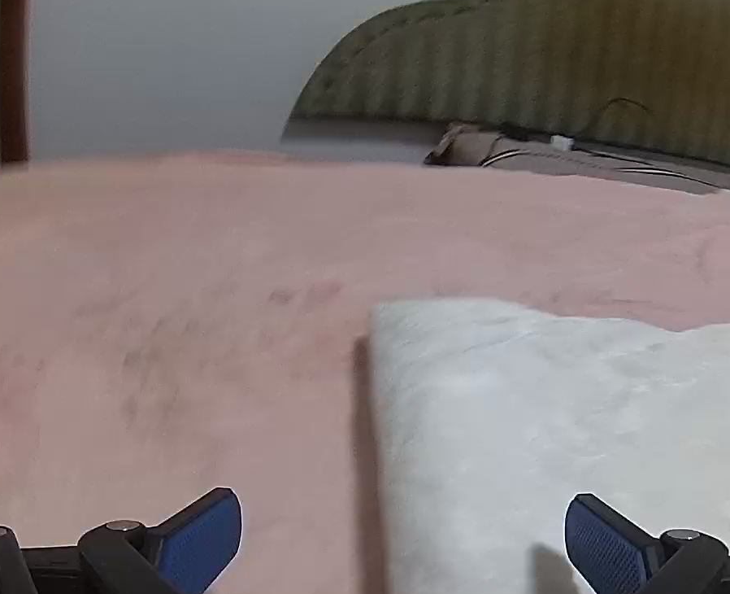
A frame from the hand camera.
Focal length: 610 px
I need to know: is the spot at pixel (466, 221) over 0.34 m from the camera? Answer yes or no.
yes
Say the depth of the spot at pixel (663, 136). I need it in meters.
About 1.51 m from the camera.
Depth estimate for the spot at pixel (451, 264), please. I need it in meters.
Depth: 0.44 m.
Estimate how far from the lens the spot at pixel (409, 68) is. I need it in meters.
1.43 m, roughly.
How much is the distance from the spot at pixel (451, 264) to the spot at pixel (233, 102)? I need it in meters.
My estimate is 1.19 m.
What's the front-to-back distance from the spot at pixel (130, 211) to the spot at pixel (233, 102), relative to the camera? I need it in meters.
by 0.95 m
What depth would a depth sensor at the camera report for the spot at pixel (265, 130)? I need it in meters.
That's 1.50 m.
